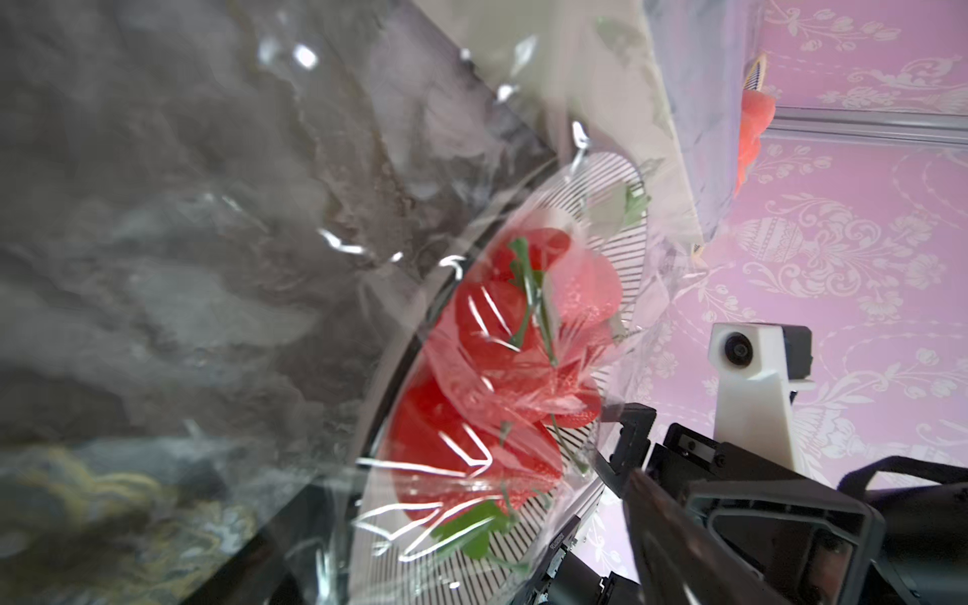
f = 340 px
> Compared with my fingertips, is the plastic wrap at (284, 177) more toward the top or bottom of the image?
Top.
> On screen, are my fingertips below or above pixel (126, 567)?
Above.
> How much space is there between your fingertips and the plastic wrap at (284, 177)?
~90 mm.
